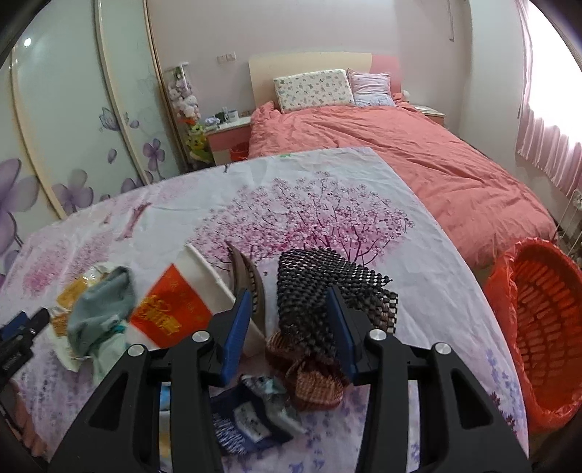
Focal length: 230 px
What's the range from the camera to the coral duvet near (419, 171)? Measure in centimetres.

Looks like 81.0 cm.

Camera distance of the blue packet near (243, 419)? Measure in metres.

It's about 0.098 m away.

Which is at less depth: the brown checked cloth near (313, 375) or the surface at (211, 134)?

The brown checked cloth near (313, 375) is nearer.

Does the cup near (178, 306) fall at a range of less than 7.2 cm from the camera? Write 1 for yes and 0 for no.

0

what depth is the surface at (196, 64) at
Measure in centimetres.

Its depth is about 151.4 cm.

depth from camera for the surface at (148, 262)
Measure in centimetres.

The camera is 23.0 cm from the surface at (148, 262).

